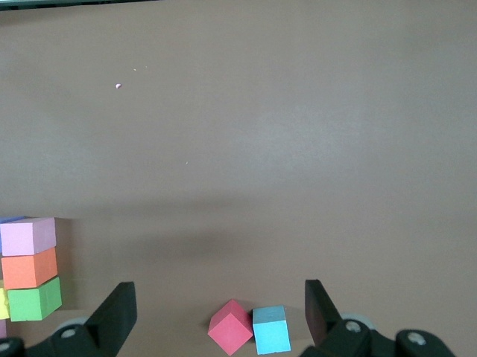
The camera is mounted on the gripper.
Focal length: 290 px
**The pink block @ <231, 329>: how wide, in cm?**
Roughly 7.7 centimeters

**Depth reading at the pink block @ <231, 329>, in cm?**
Roughly 52.0 centimeters

